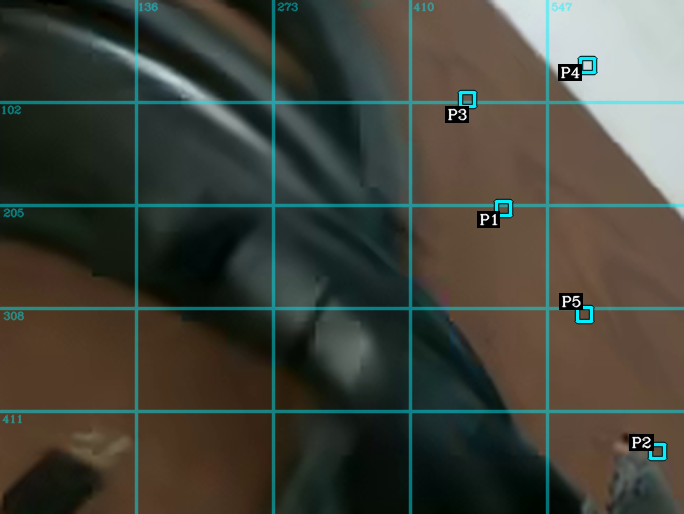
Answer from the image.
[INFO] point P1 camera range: 60.4 centimetres
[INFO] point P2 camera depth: 52.8 centimetres
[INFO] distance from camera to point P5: 57.2 centimetres
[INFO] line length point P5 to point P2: 9.8 centimetres
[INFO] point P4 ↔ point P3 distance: 11.2 centimetres
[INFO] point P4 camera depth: 69.1 centimetres
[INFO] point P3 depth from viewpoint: 65.7 centimetres
